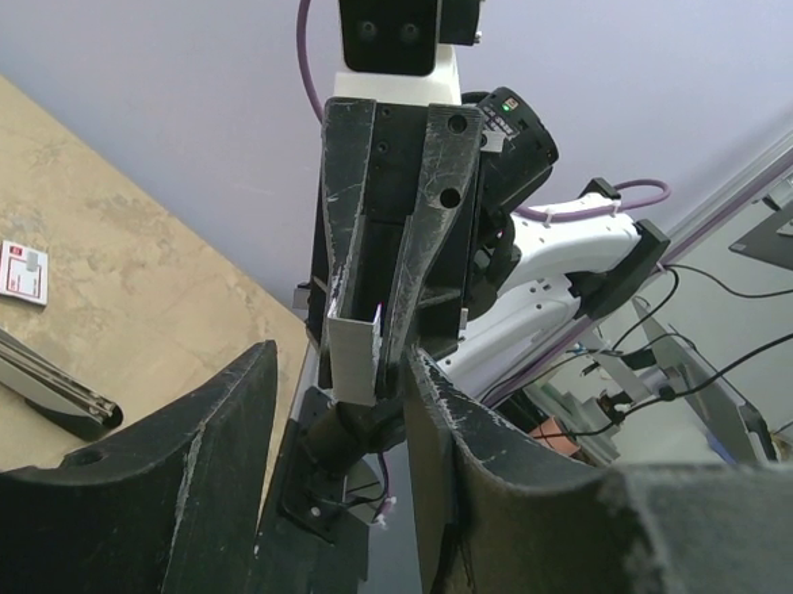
Given the gripper's current pointing direction, how far ahead of the fingertips is the small box near <22, 265>? -> 23.8 cm
need to line the fingers up with the small box near <22, 265>, which way, left or right? -> Left
